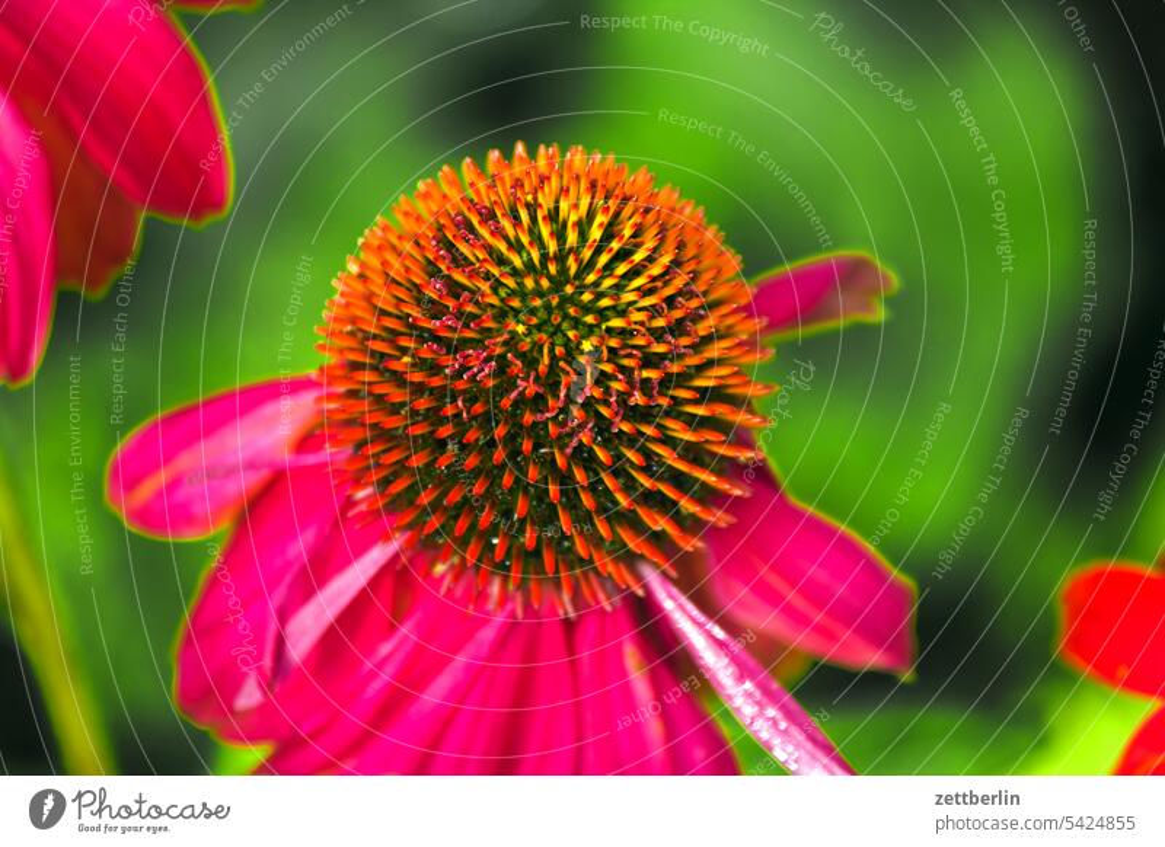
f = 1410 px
<question>camera to the pink coneflower at pixel x=517, y=499 distance pls
In centimetres, please. A rough figure will do. Leave out the unit.</question>
<answer>10</answer>
<question>What's the distance from my viewpoint to the spiky disc floret at pixel x=543, y=371? In centimetres, please. A rough figure will do. Leave out the unit.</question>
<answer>10</answer>
<question>What is the distance between the camera and the point at x=1078, y=432? In centimetres, please. A rough figure will do. Leave out the unit.</question>
<answer>12</answer>
<question>i need the depth for the point at x=935, y=555
In centimetres, please. A rough figure will do. Leave out the unit.</question>
<answer>12</answer>
<question>Find the distance between the point at x=76, y=706 and the camera. In centimetres, please. A rough figure will do. Leave out the unit.</question>
<answer>11</answer>
<question>Find the depth of the point at x=1094, y=86. In centimetres, please. A rough figure will do. Leave out the unit.</question>
<answer>12</answer>
